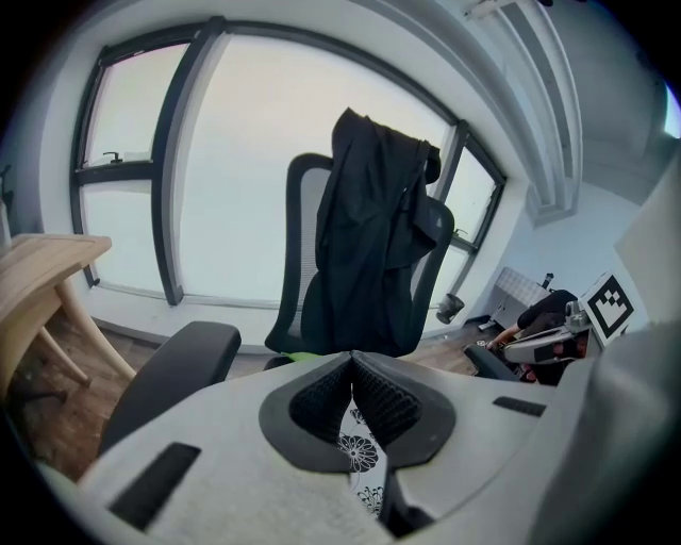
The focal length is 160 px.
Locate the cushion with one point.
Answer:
(356, 450)

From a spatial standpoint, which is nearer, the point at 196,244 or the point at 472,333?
the point at 196,244

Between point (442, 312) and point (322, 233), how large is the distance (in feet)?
5.33

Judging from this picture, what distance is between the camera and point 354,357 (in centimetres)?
9.9

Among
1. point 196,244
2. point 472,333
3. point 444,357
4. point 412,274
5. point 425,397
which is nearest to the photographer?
point 425,397

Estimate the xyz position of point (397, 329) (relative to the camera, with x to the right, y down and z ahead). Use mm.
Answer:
(147, 160, 424)

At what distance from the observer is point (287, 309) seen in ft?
1.21

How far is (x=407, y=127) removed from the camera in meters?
0.77

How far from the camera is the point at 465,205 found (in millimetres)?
1171

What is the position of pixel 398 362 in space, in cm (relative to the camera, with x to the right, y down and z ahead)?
(3.3, 5.5, 8.8)

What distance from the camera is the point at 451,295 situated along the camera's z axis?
1.48 m

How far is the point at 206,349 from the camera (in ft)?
0.44

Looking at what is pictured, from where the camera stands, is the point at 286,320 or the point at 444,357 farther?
the point at 444,357

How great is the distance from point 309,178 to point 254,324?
0.87 meters

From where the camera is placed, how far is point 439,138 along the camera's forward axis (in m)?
0.86

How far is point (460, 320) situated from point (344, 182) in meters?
1.90

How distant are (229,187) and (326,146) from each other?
548 millimetres

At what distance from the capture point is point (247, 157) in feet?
2.07
